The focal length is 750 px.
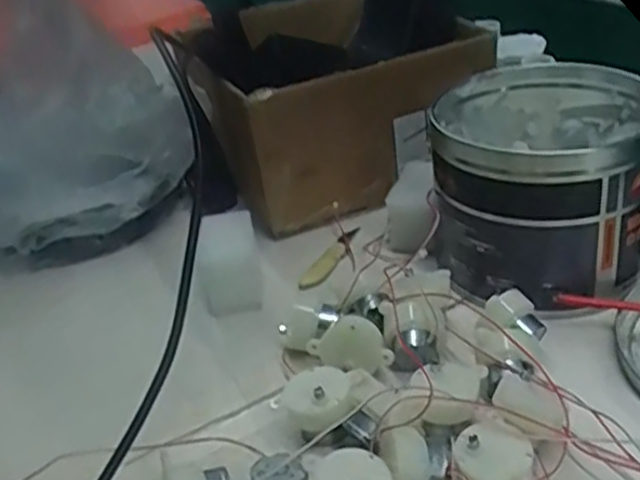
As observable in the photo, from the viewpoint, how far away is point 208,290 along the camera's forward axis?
458 mm

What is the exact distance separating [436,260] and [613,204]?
12.2 cm

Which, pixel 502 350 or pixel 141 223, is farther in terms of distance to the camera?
pixel 141 223

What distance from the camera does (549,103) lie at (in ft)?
1.593

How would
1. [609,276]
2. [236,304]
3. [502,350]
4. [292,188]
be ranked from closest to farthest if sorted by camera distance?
[502,350] → [609,276] → [236,304] → [292,188]

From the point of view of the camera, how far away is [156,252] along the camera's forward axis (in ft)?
1.910

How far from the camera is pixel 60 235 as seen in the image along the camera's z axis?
534mm

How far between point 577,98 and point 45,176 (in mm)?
354

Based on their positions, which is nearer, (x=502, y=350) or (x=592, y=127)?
(x=502, y=350)

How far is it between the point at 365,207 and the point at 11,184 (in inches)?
9.45

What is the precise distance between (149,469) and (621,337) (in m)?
0.249

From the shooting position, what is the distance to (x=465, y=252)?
425 mm

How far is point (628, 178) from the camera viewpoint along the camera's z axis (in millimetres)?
376

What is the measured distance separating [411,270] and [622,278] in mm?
118

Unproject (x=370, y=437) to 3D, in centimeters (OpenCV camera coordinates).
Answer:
(2.2, 8.8, 33.2)

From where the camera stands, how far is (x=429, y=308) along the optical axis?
15.04 inches

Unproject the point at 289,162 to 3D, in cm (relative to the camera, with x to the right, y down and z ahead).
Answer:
(-2.1, -5.3, 51.1)

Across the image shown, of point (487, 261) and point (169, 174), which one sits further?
point (169, 174)

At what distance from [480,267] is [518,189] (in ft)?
0.159

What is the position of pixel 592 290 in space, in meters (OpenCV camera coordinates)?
(0.151, 0.028, 0.406)

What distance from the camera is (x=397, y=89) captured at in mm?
510

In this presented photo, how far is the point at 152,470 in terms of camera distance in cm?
35.6

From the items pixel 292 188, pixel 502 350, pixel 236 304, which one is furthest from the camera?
pixel 292 188
